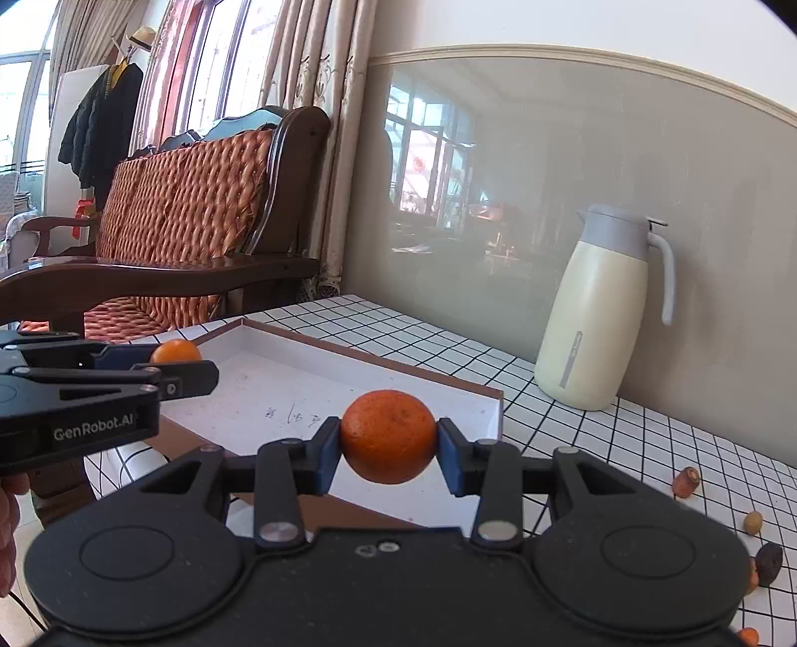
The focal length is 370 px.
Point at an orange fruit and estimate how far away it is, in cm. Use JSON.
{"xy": [388, 430], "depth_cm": 11.9}
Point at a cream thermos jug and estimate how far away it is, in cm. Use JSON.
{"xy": [598, 306], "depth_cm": 41.3}
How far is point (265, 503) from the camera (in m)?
0.065
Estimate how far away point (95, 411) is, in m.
0.089
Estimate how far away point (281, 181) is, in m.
0.681
